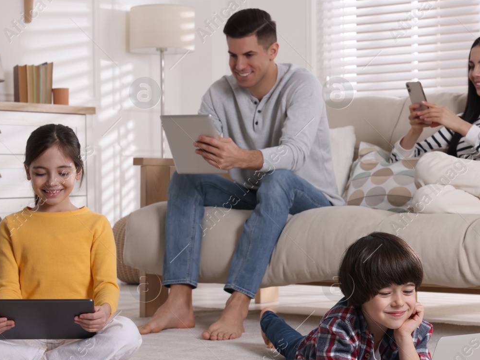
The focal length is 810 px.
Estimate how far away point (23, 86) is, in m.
3.676
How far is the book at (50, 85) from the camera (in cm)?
374.8
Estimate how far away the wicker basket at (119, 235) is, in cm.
358.6
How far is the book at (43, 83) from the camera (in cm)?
371.1
